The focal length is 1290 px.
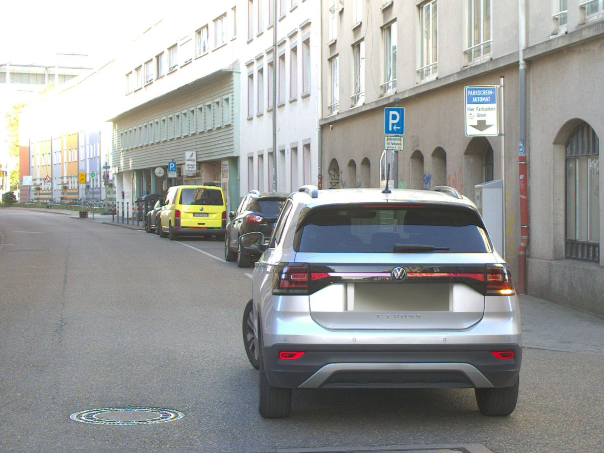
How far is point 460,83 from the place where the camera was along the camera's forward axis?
22574 mm

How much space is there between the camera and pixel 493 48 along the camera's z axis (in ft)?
69.6

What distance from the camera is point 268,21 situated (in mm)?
47844

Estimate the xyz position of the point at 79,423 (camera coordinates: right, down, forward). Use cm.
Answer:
(-149, 130, 865)

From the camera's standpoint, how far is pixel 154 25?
75.3 metres

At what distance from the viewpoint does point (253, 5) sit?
51.1m

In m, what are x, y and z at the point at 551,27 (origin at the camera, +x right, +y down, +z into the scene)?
(3.54, -2.79, 18.25)

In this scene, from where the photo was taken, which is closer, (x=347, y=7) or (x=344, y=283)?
(x=344, y=283)

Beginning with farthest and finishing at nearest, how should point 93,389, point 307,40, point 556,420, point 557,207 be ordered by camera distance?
point 307,40 > point 557,207 > point 93,389 > point 556,420

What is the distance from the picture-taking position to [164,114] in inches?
2798

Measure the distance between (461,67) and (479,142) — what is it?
1.78 m

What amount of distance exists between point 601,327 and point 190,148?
4943cm

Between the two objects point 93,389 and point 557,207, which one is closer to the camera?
point 93,389

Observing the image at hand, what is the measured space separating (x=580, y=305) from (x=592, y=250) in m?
0.84

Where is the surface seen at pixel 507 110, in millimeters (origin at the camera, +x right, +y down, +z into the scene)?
(3054, -1722, 19192)

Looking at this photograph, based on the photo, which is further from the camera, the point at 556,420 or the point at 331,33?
the point at 331,33

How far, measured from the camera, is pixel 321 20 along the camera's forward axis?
37.9 meters

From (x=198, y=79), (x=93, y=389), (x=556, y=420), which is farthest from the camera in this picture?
(x=198, y=79)

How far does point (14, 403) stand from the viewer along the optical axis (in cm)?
960

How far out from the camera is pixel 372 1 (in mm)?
31159

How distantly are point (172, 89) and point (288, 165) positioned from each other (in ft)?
90.7

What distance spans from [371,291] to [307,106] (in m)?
32.8

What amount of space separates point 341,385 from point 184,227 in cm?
3614
